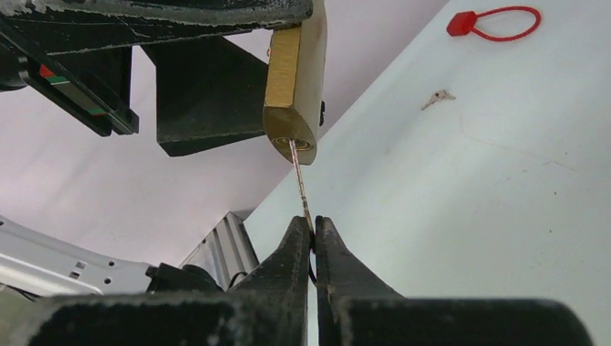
How much farther from the viewer is the spare small key seen at x=436, y=99 than the spot at pixel x=313, y=81?
386 mm
what depth is the spot at pixel x=167, y=3 at
116 mm
So how far away from us is the spot at pixel x=277, y=30 in this picture?
120 mm
In this picture, how far from the camera is the spot at pixel x=566, y=200?
316 mm
Estimate the camera's range to the spot at pixel x=509, y=63.
464 mm
